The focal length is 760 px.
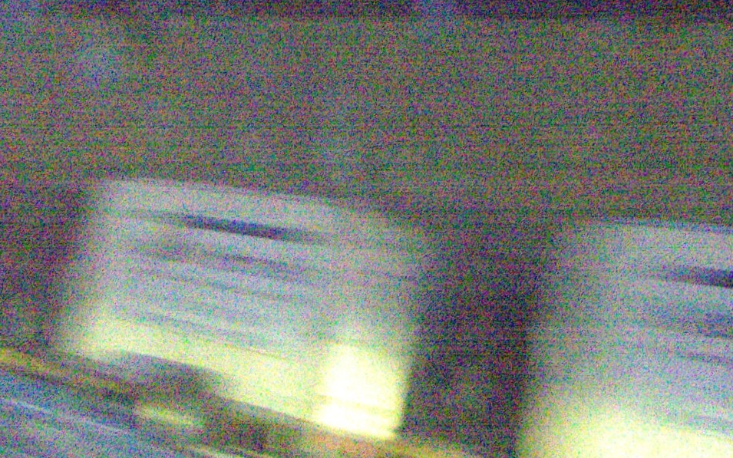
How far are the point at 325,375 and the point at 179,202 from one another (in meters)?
2.22

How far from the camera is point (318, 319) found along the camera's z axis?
6.28 metres

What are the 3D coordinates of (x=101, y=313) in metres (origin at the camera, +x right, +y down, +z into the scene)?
(-2.63, 0.80, 7.28)

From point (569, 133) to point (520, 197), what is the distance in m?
0.77

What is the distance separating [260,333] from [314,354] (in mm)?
552

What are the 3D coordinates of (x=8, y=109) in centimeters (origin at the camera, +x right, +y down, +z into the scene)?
(-526, -170, 1084)

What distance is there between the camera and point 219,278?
676cm

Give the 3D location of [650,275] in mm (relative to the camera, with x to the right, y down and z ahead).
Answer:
(1974, 320, 5494)

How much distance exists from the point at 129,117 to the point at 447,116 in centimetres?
436

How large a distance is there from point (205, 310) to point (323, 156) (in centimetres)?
264

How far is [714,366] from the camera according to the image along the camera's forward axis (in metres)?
5.25

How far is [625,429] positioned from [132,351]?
4.35 metres

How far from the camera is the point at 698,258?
5.39 metres

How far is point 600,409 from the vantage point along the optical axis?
5463 mm

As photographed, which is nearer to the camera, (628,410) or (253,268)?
(628,410)

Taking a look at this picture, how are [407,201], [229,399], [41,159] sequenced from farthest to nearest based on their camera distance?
[41,159] > [407,201] > [229,399]

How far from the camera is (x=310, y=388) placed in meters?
6.21

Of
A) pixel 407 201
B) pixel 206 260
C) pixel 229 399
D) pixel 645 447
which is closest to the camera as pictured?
pixel 645 447

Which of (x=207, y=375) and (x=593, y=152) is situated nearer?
(x=207, y=375)

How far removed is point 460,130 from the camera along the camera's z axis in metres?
8.23

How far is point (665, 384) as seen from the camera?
5337 mm

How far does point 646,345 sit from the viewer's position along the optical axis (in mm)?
5430

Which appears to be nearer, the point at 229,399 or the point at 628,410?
the point at 628,410
